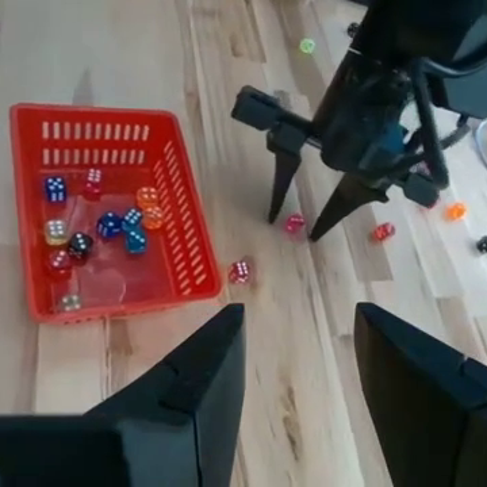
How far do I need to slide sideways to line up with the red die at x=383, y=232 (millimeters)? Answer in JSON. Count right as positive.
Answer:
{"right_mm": 109}
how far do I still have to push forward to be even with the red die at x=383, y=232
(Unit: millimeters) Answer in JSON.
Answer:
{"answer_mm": 325}
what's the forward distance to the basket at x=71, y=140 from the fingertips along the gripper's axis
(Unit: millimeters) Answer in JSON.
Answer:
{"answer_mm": 233}
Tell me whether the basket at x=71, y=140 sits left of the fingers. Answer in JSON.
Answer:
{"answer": true}
